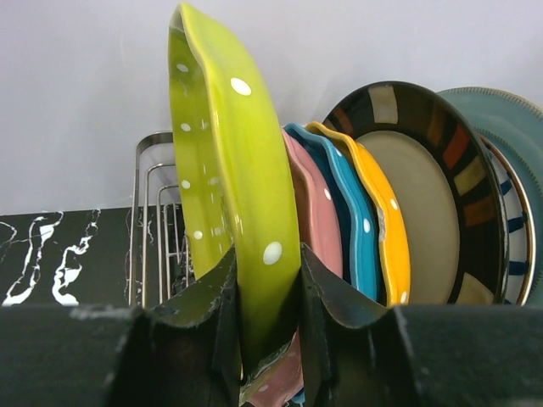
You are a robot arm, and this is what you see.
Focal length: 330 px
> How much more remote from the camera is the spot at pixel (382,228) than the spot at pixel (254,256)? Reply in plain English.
Roughly 7.5 cm farther from the camera.
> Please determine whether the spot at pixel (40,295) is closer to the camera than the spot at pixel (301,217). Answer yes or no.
No
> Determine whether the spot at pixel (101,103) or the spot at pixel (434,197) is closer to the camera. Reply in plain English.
It looks like the spot at pixel (434,197) is nearer.
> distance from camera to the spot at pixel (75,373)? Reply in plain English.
It's 3.0 cm away.
